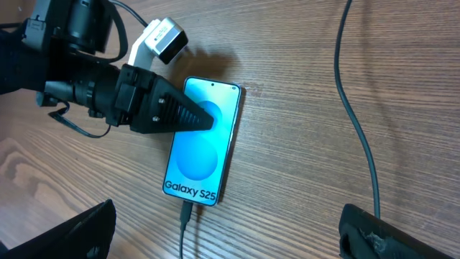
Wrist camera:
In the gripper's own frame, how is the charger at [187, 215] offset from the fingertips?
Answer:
left 4.9 cm, down 14.3 cm and forward 14.3 cm
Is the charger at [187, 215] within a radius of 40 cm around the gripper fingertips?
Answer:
yes
